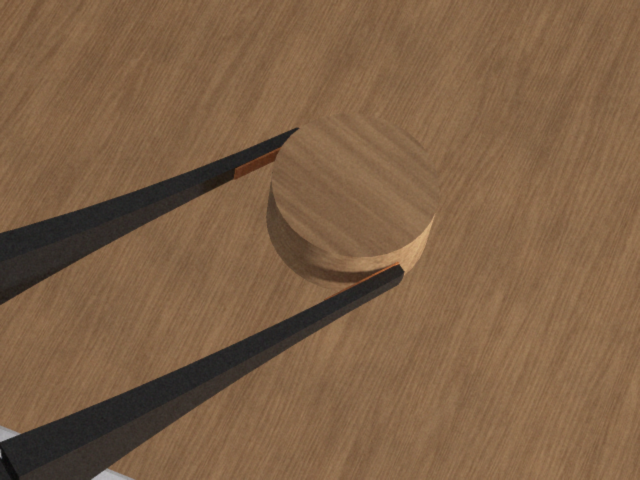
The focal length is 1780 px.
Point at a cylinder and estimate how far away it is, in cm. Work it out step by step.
Pixel: (350, 199)
Endpoints: (329, 288), (372, 116)
Size in the image = sqrt((372 - 329)^2 + (288 - 116)^2) = 177 px
Physical size: about 5.1 cm
Depth = focal length * physical size / size in the image = 1780 * 5.1 / 177 = 51.3 cm
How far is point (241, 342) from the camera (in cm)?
47.8
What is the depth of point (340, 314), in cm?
49.1
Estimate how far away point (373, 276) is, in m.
0.494
